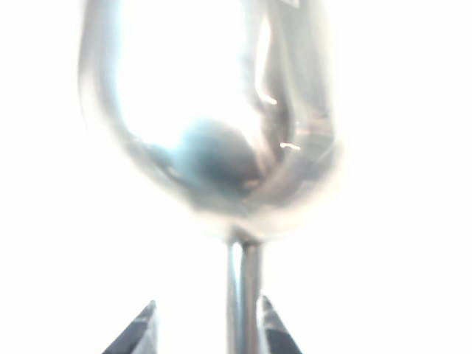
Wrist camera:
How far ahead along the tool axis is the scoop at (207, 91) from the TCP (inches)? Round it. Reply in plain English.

Counting only the direction the gripper points, the scoop at (207, 91) is ahead of the jaw tips by 5in.

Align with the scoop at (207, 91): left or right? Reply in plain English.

Relative to the gripper, the scoop at (207, 91) is on the left.

